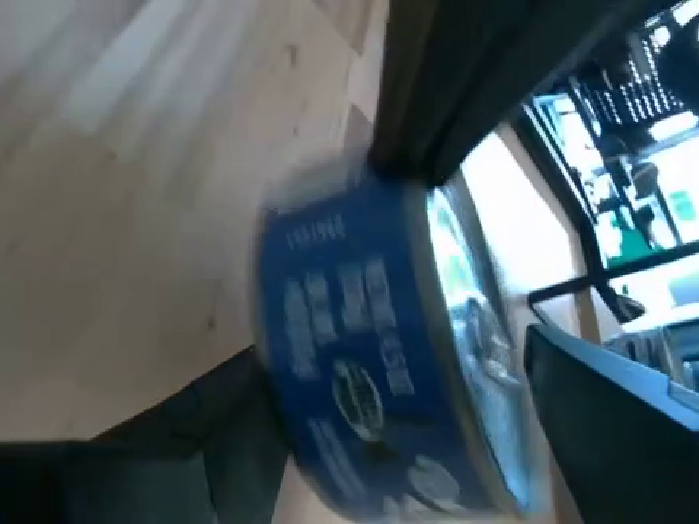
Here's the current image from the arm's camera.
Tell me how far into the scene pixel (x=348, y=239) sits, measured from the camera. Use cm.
7.4cm or so.
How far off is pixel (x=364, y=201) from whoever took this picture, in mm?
It's 74mm away.
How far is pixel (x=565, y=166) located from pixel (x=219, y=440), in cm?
Approximately 56.3cm.
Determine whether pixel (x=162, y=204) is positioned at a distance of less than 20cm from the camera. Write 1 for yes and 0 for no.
1
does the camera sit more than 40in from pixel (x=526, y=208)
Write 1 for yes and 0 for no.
0
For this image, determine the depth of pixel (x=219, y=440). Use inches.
It's about 2.5in away.
